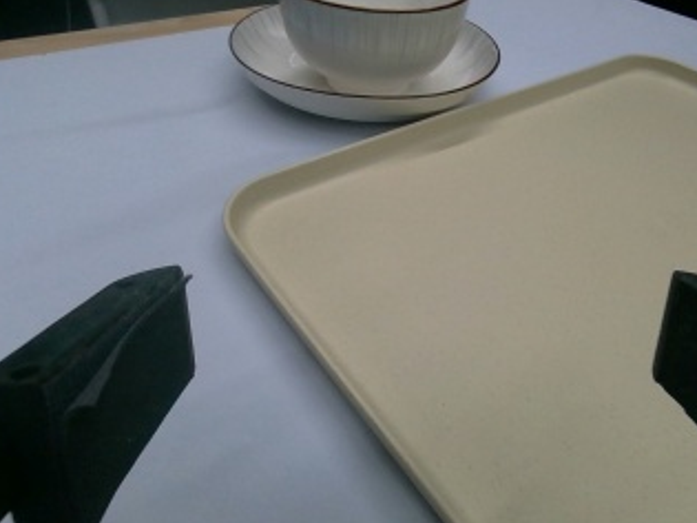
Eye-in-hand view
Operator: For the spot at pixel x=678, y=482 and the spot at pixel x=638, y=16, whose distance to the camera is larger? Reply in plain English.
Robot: Depth comparison of the spot at pixel x=678, y=482 and the spot at pixel x=638, y=16: the farther is the spot at pixel x=638, y=16.
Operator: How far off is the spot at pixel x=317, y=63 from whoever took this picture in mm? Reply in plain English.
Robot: The distance from the camera to the spot at pixel x=317, y=63 comes out to 283 mm.
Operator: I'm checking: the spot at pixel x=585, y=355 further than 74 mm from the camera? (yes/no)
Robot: yes
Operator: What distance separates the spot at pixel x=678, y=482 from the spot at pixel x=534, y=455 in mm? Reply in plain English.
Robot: Going straight from the spot at pixel x=678, y=482 to the spot at pixel x=534, y=455 covers 47 mm.
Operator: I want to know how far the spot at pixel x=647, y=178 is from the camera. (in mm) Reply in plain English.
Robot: In camera coordinates, the spot at pixel x=647, y=178 has a depth of 271 mm.
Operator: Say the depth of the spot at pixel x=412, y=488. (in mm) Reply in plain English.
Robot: The image puts the spot at pixel x=412, y=488 at a depth of 148 mm.
